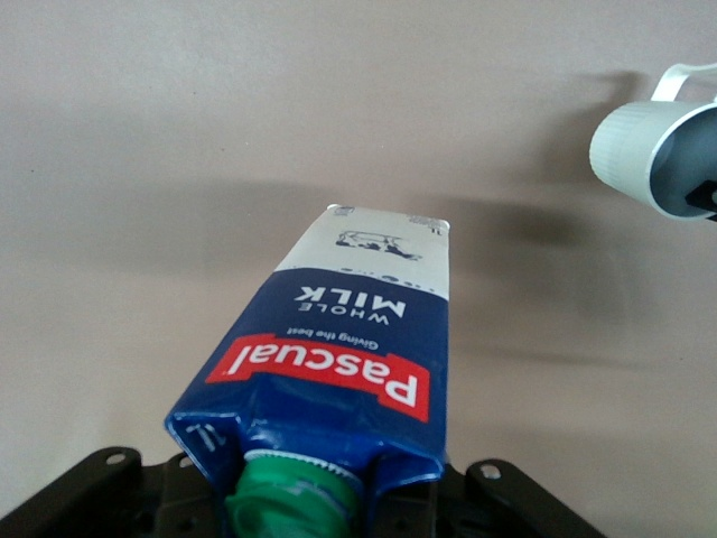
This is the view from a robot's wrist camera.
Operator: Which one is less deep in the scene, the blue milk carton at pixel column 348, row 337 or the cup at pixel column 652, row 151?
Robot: It looks like the blue milk carton is nearer.
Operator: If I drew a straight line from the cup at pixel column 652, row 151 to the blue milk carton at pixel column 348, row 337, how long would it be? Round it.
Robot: I'd say 30 cm.
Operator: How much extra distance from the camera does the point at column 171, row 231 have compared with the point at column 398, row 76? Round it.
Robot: Around 8 cm deeper.
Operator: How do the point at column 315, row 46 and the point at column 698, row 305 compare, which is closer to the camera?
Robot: Pretty sure it's the point at column 315, row 46.
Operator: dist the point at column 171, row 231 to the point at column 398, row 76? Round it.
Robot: Best guess: 29 cm.
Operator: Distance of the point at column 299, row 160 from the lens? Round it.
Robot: 44 cm.
